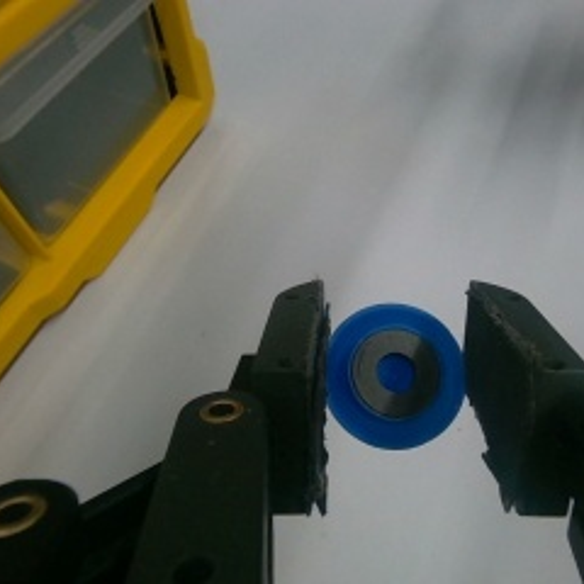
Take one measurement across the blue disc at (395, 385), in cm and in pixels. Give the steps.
Physical span: about 2.5 cm
Opposite edges: (395, 305), (395, 448)
Apparent span = 448 - 305 = 143 px
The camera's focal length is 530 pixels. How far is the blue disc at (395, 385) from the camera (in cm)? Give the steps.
Depth = focal length * physical span / apparent span = 530 * 2.5 / 143 = 9.3 cm
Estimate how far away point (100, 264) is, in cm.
26.1
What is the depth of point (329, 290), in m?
0.268
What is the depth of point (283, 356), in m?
0.076
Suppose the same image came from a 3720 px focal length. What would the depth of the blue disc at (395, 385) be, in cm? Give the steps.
Depth = focal length * physical span / apparent span = 3720 * 2.5 / 143 = 65.0 cm
